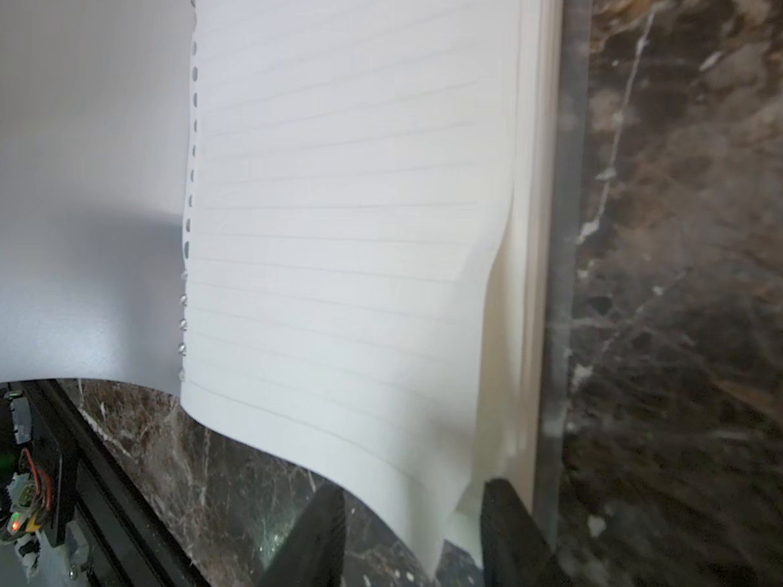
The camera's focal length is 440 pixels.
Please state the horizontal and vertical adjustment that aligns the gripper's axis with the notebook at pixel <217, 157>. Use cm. 8 cm left, then 4 cm up
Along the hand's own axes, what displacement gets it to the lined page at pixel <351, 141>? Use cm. 2 cm left, then 6 cm up, then 7 cm forward
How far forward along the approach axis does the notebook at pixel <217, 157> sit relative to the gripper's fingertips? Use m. approx. 0.11 m
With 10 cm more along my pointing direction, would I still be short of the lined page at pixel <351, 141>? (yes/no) no
